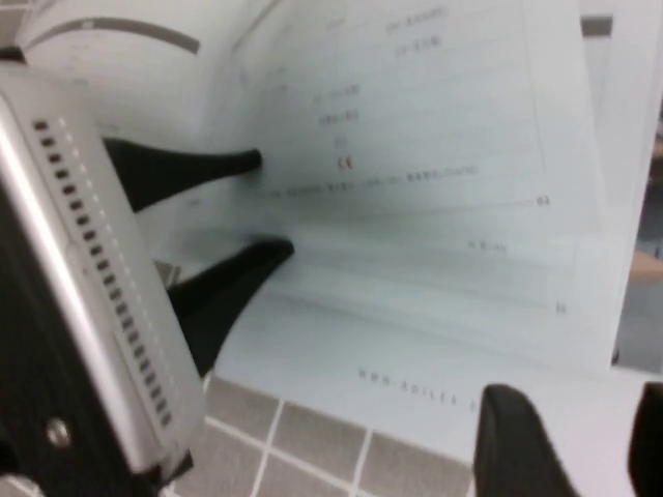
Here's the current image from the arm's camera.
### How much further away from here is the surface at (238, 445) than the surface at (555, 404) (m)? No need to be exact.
0.07 m

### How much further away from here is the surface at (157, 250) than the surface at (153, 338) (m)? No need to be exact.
0.21 m

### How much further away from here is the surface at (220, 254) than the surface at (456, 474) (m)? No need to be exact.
0.07 m

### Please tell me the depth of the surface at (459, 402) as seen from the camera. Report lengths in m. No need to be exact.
0.25 m

